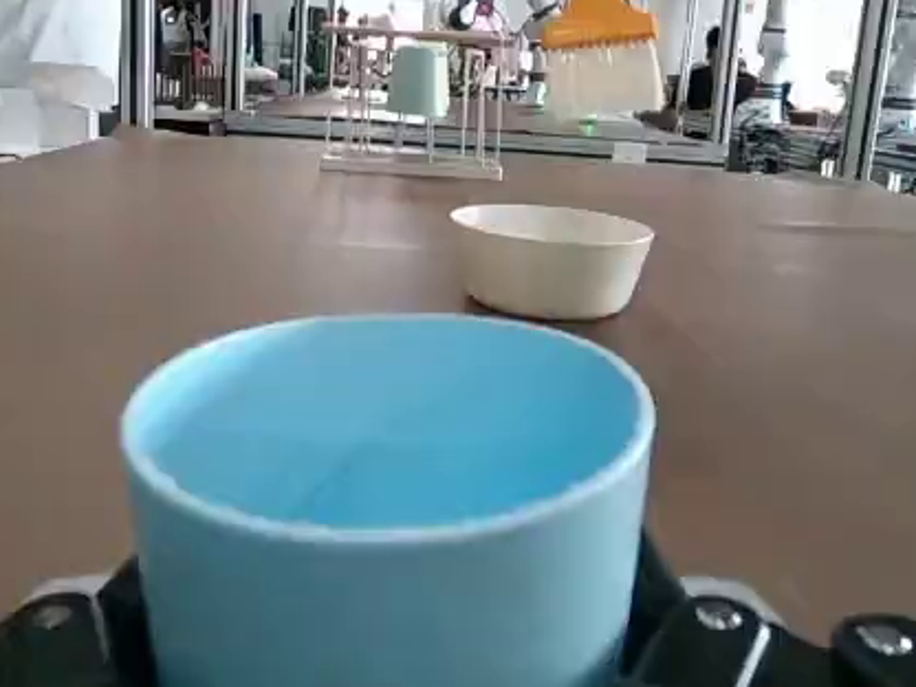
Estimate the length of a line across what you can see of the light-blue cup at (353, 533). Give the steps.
Actual size ≈ 5.7 cm
Edge pixels: (137, 533), (637, 533)
Size in the image = 637 − 137 = 500 px
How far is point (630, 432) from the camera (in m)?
0.12
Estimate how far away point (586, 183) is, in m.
1.08
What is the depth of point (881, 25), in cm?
141.0
